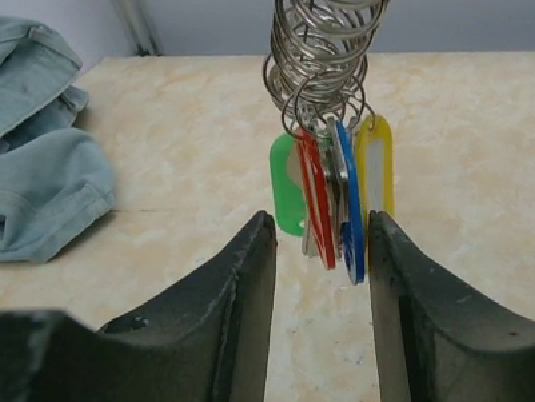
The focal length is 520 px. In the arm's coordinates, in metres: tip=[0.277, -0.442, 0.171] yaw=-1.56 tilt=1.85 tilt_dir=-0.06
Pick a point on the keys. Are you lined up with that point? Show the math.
Keys: pixel (326, 190)
Going straight down, the gripper lands at: (322, 224)
Error right in the picture ≈ 0.005 m
Error up in the picture ≈ -0.006 m, ignoring height (the point only appears above the landing spot because of the viewpoint)
Picture right, in the arm's axes = (cos(yaw), sin(yaw)) = (cos(-1.56), sin(-1.56)) = (0.011, -1.000)
Picture up, in the arm's axes = (-sin(yaw), cos(yaw)) = (1.000, 0.011)
Move = error right × picture right + error up × picture up = 0.005 × (0.011, -1.000) + (-0.006) × (1.000, 0.011) = (-0.006, -0.005) m
New position = tip + move = (0.277, -0.442) + (-0.006, -0.005) = (0.271, -0.447) m
Length of the move = √((-0.006)² + (-0.005)²) = 0.008 m
Lined up (within 0.02 m)? 0.008 < 0.02, so yes
